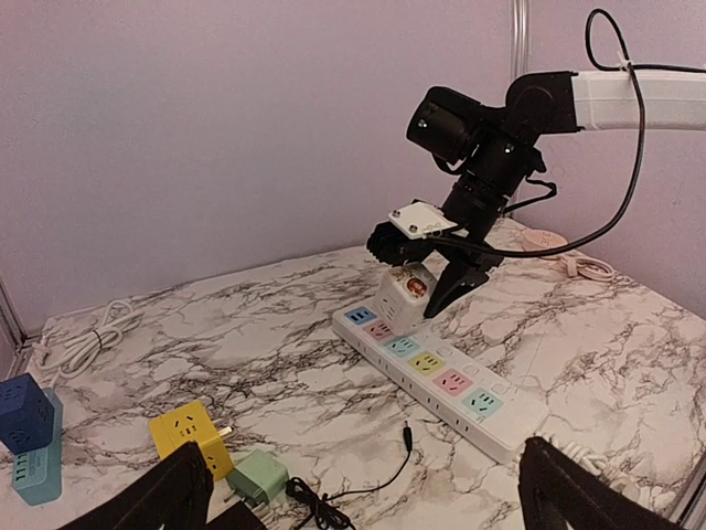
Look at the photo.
Which direction would be a mistaken instruction for sliding from the power strip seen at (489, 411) over to the yellow cube socket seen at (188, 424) in this image, left or right? Answer: Right
From the camera's view, does putting your hand on the left side of the power strip and pushing move the power strip toward the yellow cube socket? Answer: No
